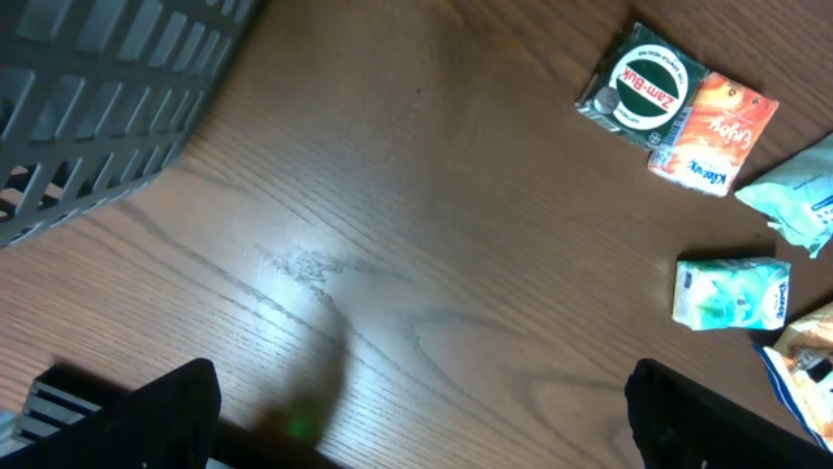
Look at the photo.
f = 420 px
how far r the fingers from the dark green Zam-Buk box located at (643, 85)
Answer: 281 mm
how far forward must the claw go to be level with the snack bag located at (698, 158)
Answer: 218 mm
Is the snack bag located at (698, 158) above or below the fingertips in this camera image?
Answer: Above
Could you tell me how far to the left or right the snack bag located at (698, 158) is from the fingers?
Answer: Right 196 mm
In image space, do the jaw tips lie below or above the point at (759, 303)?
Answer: Below
